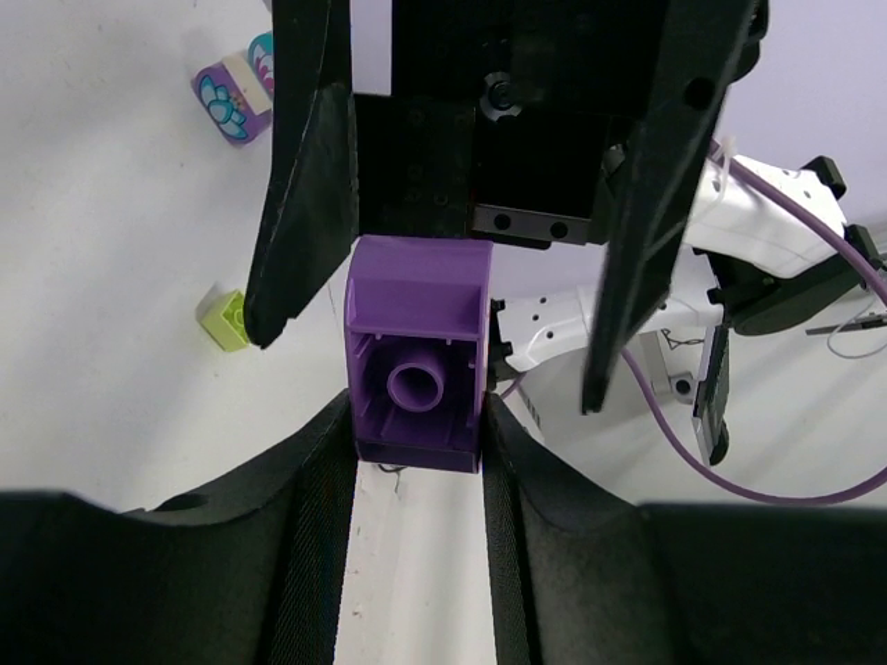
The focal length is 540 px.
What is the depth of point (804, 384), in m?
1.063
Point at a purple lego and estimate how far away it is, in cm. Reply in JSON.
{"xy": [417, 305], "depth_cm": 11.3}
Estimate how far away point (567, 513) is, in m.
0.071
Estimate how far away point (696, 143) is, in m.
0.122
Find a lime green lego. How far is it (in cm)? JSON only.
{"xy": [223, 322], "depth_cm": 37.8}
